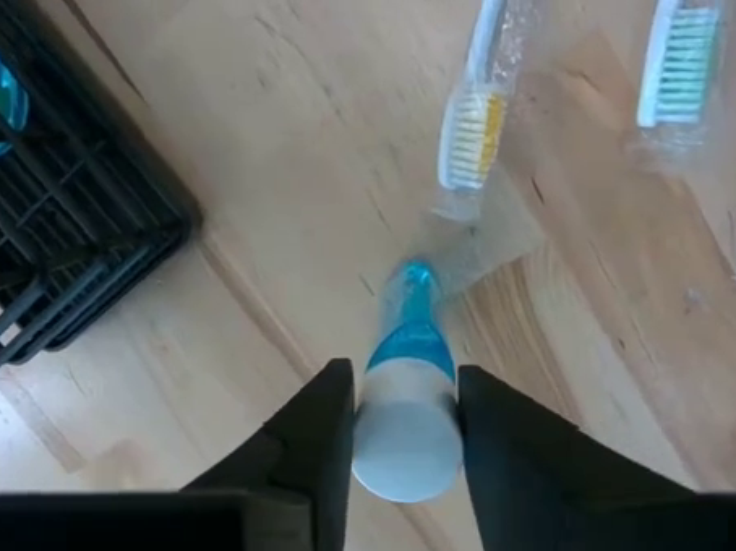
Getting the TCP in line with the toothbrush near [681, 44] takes 0.08m to the right and 0.07m up.
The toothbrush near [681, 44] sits 0.14m from the camera.
